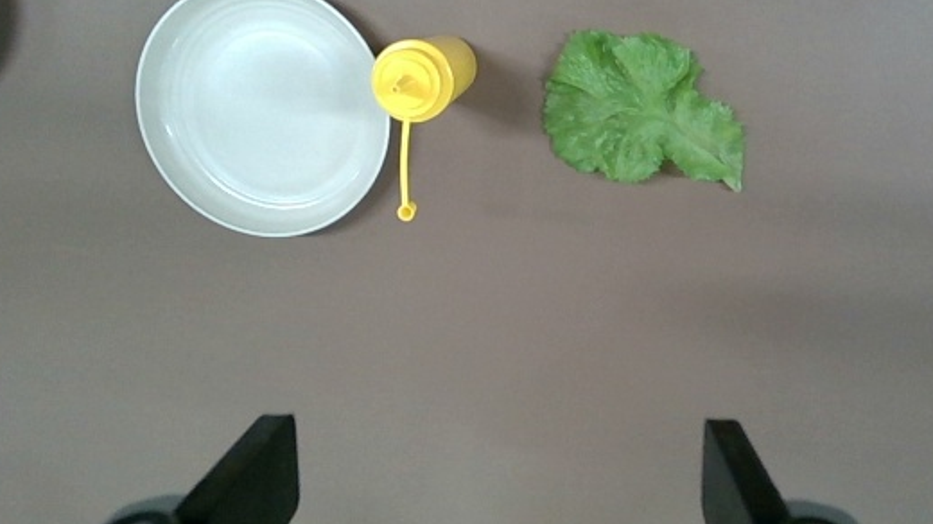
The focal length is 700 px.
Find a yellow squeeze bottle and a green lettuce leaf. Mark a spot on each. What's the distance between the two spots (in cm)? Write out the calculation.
Yellow squeeze bottle: at (422, 76), depth ≈ 38.7 cm
Green lettuce leaf: at (625, 108), depth ≈ 52.5 cm
Gap in the image plane ≈ 12.7 cm
Depth gap = 52.5 − 38.7 = 13.8 cm
Total distance = √(gap in the image plane² + depth gap²) = √(12.7² + 13.8²) = 18.8 cm
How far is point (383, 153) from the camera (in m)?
0.528
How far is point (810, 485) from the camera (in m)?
0.602
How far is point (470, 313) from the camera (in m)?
0.582
